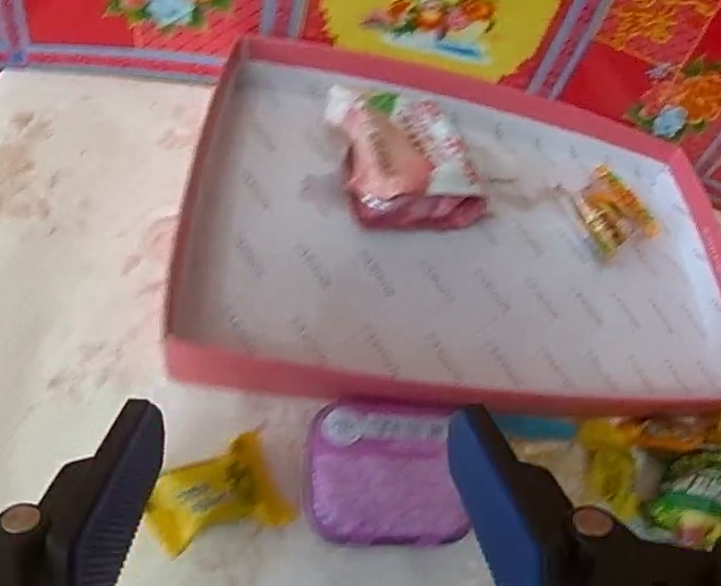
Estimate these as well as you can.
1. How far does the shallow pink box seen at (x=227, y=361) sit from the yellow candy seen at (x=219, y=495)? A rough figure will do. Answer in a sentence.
A straight line from the yellow candy seen at (x=219, y=495) to the shallow pink box seen at (x=227, y=361) would be 4 cm long.
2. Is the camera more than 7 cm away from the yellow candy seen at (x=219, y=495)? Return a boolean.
true
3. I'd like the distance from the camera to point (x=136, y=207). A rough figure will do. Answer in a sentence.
The distance between the lens and point (x=136, y=207) is 21 cm.
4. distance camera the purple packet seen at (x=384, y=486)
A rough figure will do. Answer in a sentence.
The purple packet seen at (x=384, y=486) appears at a camera distance of 16 cm.
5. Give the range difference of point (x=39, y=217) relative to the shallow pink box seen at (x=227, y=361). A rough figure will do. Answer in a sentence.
Seen from the camera, point (x=39, y=217) lies further off than the shallow pink box seen at (x=227, y=361) by about 3 cm.
